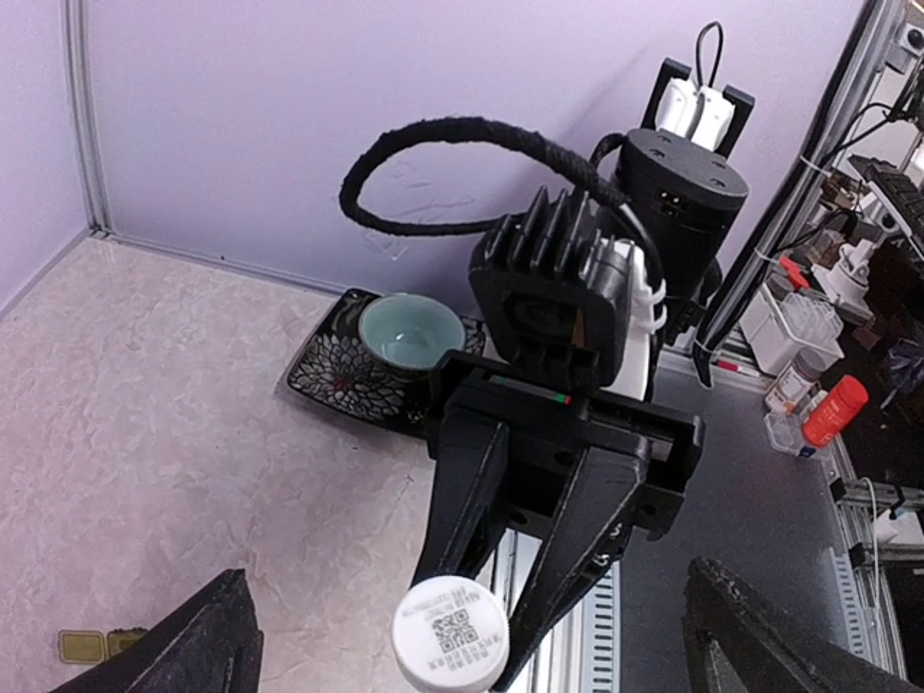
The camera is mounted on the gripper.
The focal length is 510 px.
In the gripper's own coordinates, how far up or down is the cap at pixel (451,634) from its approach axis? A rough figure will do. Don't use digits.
down nine millimetres
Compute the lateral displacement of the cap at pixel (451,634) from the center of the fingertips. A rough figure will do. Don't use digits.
left four millimetres
